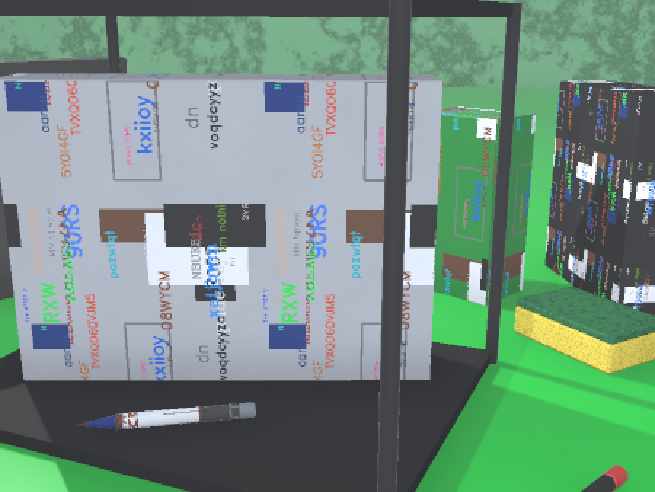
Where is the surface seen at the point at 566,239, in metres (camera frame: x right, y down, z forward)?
(0.243, -0.007, 0.828)

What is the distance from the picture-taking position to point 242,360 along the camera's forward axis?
0.577 m

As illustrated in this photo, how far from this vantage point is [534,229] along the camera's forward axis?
1.037 m

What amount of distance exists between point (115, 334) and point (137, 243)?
0.068m

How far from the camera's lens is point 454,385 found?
576mm

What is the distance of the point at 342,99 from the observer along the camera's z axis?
20.80 inches

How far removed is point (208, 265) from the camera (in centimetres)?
55.8

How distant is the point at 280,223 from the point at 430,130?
0.117 meters

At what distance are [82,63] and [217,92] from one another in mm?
257

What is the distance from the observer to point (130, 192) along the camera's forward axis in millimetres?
544

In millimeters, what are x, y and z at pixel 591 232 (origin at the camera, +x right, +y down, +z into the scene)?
(250, -13, 773)

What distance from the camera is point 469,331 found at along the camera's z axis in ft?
2.296

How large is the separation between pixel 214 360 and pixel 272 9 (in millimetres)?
285

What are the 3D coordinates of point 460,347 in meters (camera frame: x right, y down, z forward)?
(0.105, 0.080, 0.642)

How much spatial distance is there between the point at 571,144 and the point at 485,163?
0.132m

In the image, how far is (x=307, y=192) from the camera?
21.44 inches

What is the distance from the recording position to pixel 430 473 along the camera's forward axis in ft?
1.575
